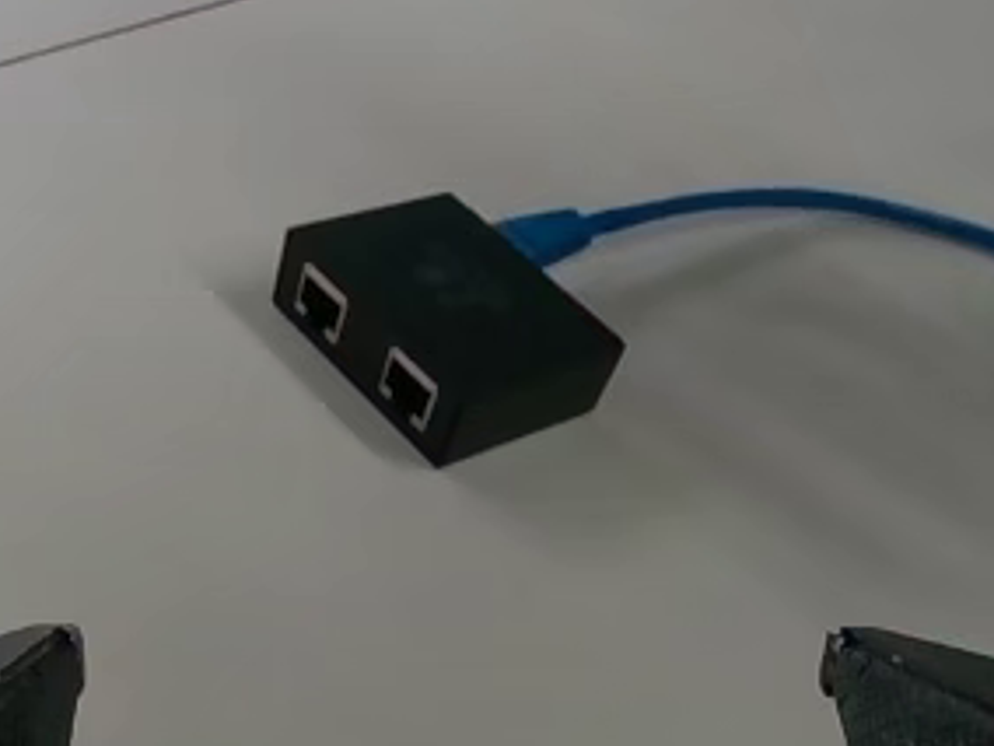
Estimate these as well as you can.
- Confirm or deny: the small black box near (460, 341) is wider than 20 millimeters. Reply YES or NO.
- YES
